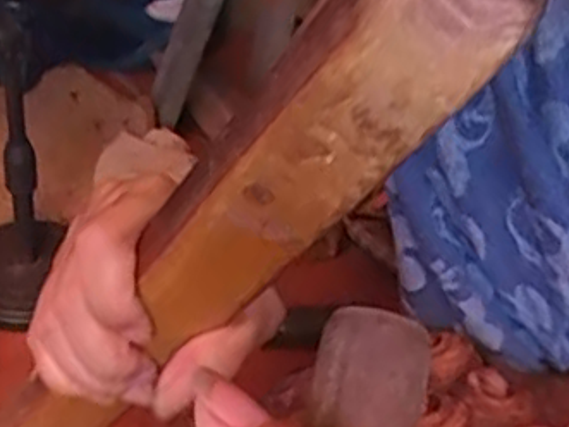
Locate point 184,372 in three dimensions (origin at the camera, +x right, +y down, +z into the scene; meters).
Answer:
(-0.033, 0.053, 0.316)

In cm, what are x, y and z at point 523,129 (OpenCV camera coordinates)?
(7.1, -2.5, 29.3)

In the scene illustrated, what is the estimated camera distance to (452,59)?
234mm

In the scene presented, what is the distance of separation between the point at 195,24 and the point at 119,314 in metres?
0.52

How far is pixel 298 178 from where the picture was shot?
0.27 metres

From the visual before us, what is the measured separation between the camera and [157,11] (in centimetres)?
104.1

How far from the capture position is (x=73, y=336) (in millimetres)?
319

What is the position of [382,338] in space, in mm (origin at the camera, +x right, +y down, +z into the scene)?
(19, 25, 189)

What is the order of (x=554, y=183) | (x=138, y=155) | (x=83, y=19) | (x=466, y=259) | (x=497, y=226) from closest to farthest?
(x=554, y=183) < (x=497, y=226) < (x=466, y=259) < (x=138, y=155) < (x=83, y=19)

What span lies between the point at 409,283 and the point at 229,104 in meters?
0.45

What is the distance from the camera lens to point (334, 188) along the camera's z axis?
26.7 centimetres

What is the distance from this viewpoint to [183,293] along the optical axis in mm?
307

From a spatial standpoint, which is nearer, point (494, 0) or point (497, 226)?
point (494, 0)

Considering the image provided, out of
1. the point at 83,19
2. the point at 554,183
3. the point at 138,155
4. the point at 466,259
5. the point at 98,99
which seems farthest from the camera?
the point at 83,19

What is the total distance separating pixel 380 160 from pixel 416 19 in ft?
0.15

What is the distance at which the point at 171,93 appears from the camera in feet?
2.68

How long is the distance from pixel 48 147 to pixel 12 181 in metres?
0.23

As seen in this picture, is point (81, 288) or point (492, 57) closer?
point (492, 57)

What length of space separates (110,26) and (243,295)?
90.2 cm

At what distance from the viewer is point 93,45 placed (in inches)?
44.01

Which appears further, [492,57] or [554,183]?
[554,183]

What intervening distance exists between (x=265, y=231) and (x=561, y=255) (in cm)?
9.5

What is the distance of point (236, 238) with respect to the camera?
28.5 cm
